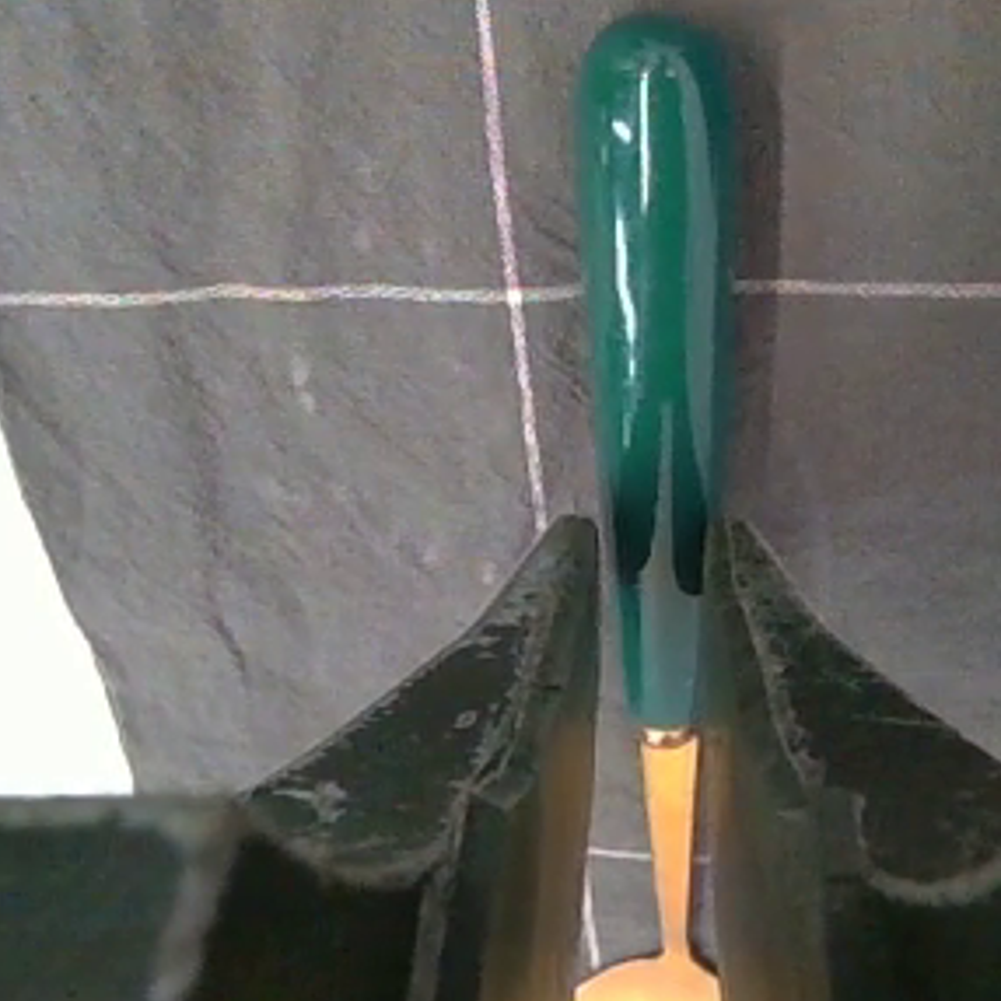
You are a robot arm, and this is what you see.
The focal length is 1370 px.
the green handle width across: 0.014 meters
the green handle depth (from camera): 0.123 meters
